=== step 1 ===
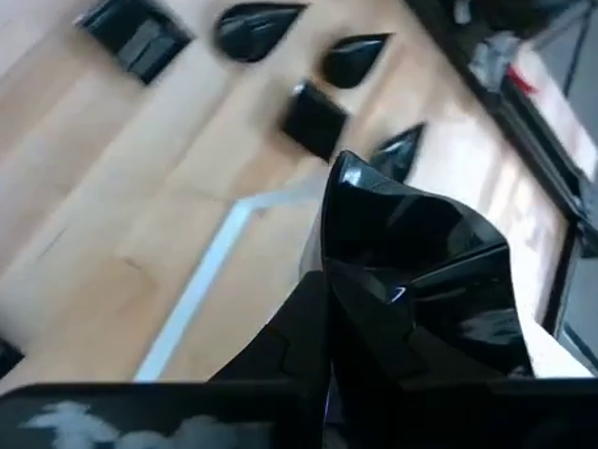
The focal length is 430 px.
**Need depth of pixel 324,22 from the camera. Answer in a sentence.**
It's 42.8 centimeters away.

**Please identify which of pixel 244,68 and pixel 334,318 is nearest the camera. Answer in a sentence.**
Pixel 334,318 is closer to the camera.

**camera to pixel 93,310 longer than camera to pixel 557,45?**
No.

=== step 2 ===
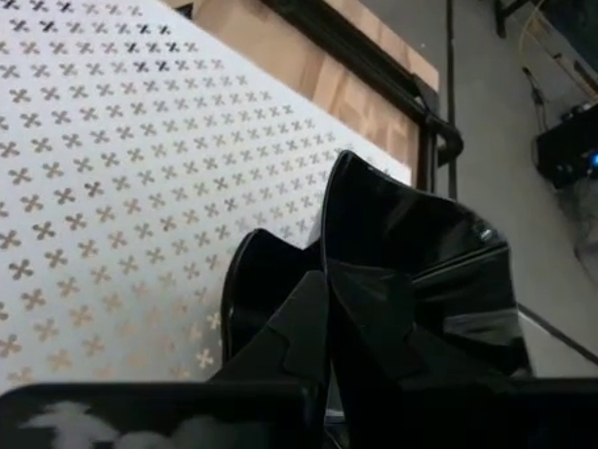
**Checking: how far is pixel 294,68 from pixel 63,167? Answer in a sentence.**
My estimate is 41.3 centimeters.

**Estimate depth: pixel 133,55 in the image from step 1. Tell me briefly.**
31.1 centimeters.

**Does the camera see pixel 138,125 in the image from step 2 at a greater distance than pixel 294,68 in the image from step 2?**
No.

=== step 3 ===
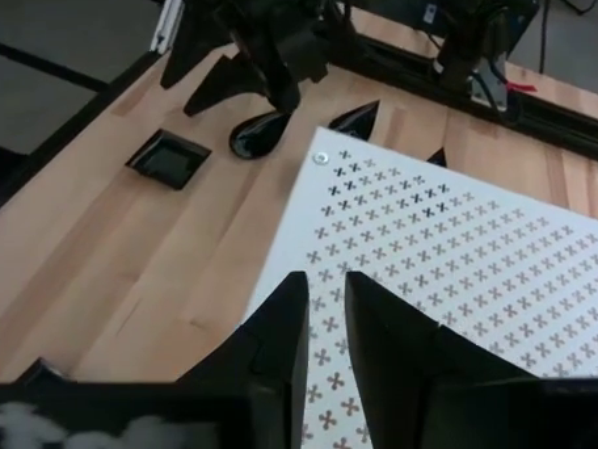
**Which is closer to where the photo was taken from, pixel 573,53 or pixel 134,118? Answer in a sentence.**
The closer one is pixel 134,118.

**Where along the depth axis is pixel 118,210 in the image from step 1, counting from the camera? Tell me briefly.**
About 30.6 centimeters from the camera.

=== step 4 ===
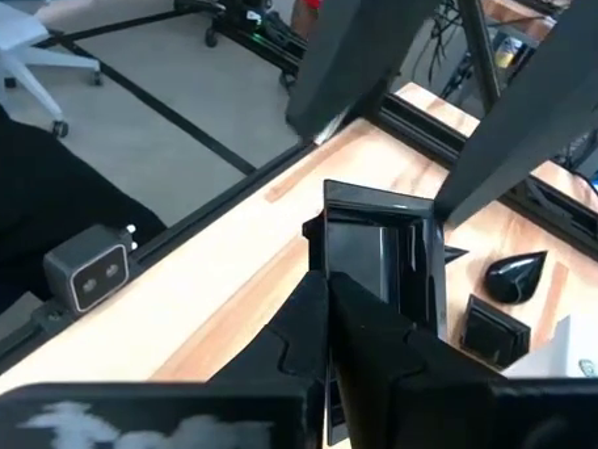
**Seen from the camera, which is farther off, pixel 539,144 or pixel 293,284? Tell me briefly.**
Probably pixel 293,284.

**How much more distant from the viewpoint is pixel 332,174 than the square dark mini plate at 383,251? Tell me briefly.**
Roughly 36.3 centimeters farther from the camera.

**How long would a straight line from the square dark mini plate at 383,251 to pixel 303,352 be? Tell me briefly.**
About 6.7 centimeters.

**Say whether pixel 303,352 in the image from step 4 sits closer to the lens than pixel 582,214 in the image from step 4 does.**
Yes.

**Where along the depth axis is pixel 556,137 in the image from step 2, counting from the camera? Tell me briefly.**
311.1 centimeters, roughly.

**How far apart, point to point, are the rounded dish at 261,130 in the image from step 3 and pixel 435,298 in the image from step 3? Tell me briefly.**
Roughly 30.7 centimeters in a straight line.

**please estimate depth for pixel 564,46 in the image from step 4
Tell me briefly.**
Roughly 6.8 centimeters from the viewpoint.

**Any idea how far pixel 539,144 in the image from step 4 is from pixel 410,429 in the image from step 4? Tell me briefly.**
~5.1 centimeters

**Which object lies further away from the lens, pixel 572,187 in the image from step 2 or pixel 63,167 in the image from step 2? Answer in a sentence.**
Pixel 572,187 in the image from step 2 is further away.

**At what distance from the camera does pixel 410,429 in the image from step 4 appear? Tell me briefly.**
5.5 centimeters from the camera.

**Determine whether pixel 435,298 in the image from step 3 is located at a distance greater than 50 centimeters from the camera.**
No.

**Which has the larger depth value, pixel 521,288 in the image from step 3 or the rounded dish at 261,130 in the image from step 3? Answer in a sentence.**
That's the rounded dish at 261,130 in the image from step 3.

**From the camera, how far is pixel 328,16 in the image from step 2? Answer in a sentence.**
The depth is 59.2 centimeters.

